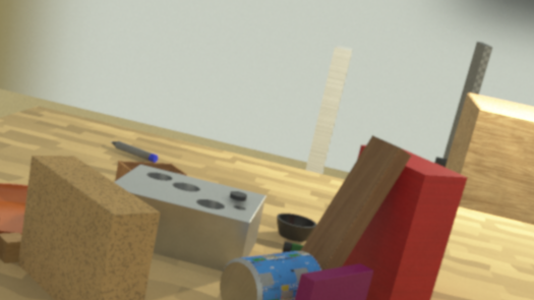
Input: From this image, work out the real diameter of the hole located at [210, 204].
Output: around 4cm
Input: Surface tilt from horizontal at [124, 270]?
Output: around 90°
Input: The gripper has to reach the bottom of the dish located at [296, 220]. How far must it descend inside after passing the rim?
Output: around 2cm
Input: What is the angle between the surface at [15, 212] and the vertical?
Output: around 90°
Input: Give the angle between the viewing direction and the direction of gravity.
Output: around 78°
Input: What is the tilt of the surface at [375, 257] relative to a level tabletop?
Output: around 90°
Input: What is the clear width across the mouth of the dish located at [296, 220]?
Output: around 6cm
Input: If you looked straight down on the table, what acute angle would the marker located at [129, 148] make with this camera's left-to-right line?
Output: around 31°
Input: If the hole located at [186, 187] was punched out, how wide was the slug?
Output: around 4cm
